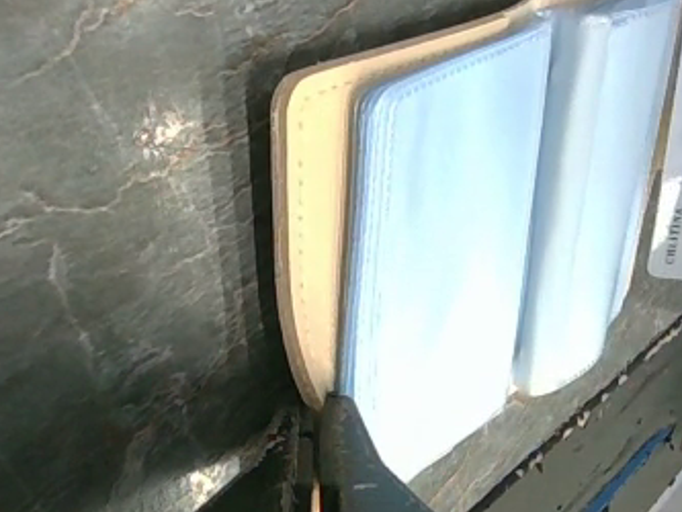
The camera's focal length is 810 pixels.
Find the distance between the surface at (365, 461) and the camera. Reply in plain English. Around 10.9 centimetres.
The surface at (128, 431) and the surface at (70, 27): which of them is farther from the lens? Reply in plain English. The surface at (128, 431), it's more distant.
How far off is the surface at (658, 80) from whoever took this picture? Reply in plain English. The camera is 20.3 centimetres from the surface at (658, 80).
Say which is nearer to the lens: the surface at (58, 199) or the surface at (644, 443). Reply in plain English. It looks like the surface at (58, 199) is nearer.
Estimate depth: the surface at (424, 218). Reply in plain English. Maybe 14.5 centimetres.
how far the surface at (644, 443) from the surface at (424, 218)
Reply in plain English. Close to 25.9 centimetres.
